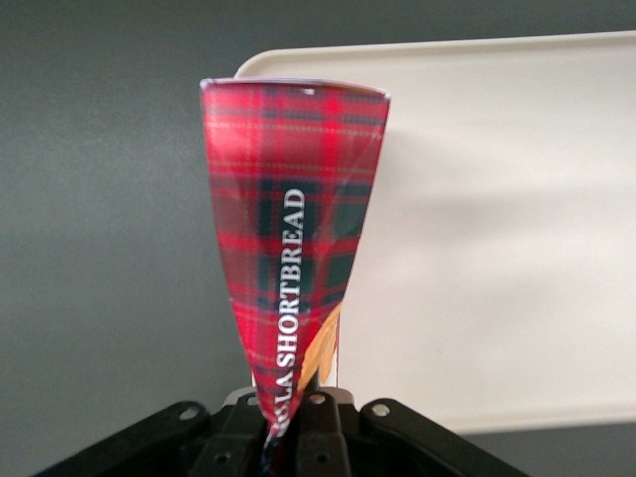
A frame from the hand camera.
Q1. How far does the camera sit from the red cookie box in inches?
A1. 3.3 inches.

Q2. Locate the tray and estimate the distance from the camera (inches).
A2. column 496, row 249, 10.4 inches

